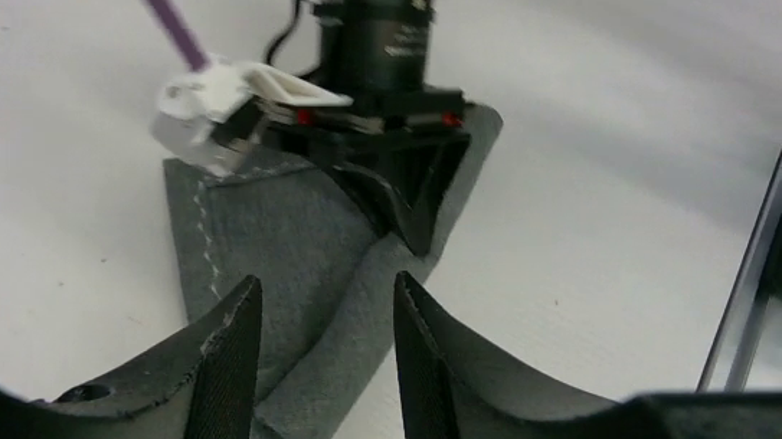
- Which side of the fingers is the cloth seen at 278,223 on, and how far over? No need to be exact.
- Maybe 3 cm to the left.
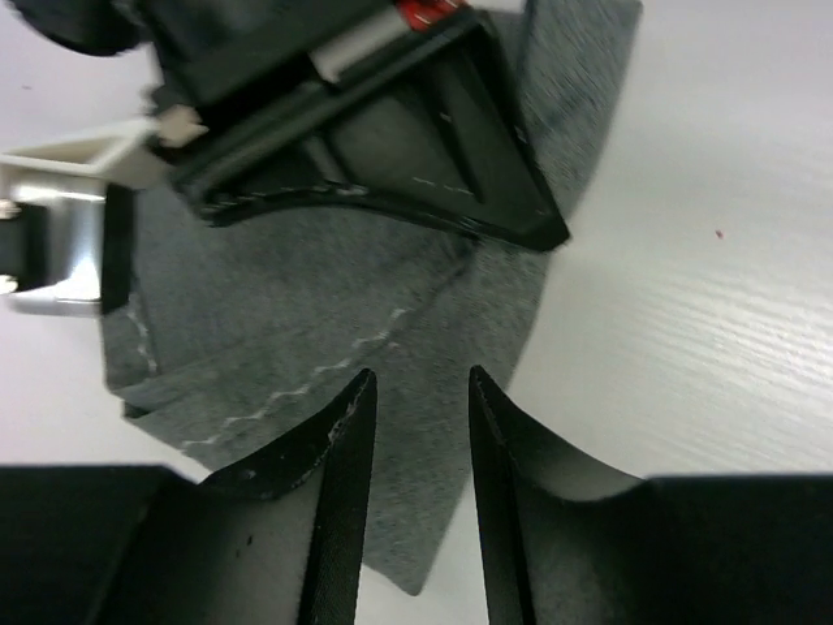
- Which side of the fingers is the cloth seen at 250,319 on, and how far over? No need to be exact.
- Maybe 9 cm to the left.
